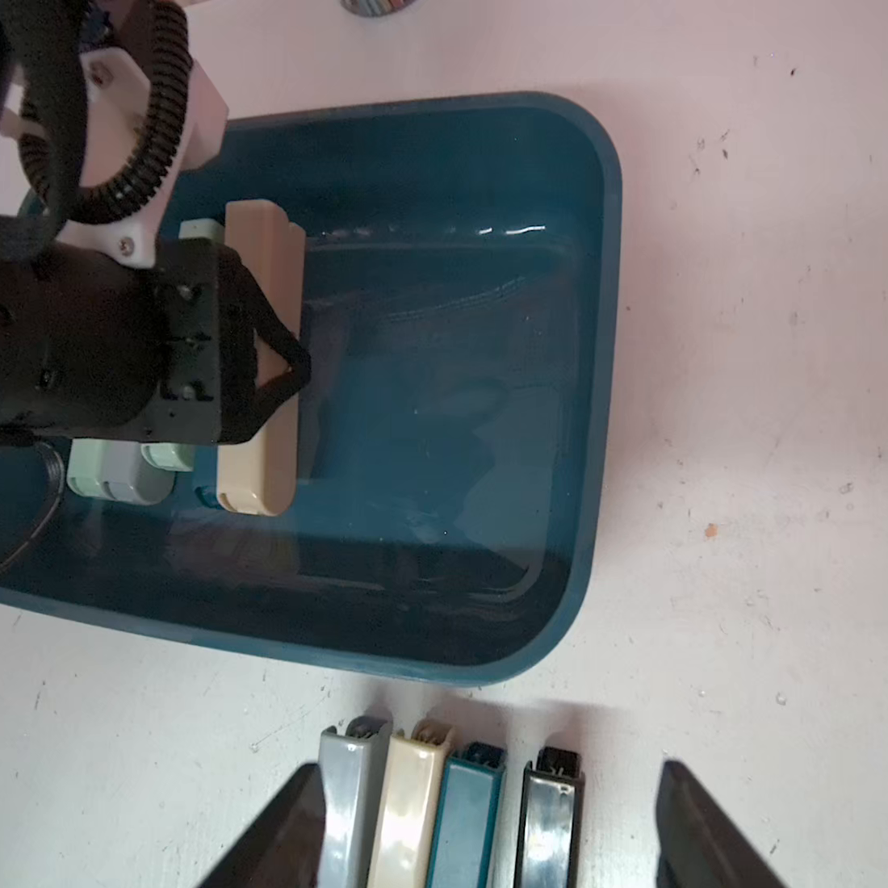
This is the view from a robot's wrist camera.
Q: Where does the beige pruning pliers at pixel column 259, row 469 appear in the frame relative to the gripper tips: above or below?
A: above
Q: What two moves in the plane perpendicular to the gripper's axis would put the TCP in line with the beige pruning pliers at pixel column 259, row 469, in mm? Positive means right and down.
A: [-121, 27]
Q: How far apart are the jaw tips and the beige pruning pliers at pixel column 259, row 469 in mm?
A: 221
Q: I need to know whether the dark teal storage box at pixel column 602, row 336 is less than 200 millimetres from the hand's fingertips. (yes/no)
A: yes
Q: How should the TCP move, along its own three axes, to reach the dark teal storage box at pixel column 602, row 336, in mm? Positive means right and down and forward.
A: [41, -39, 161]
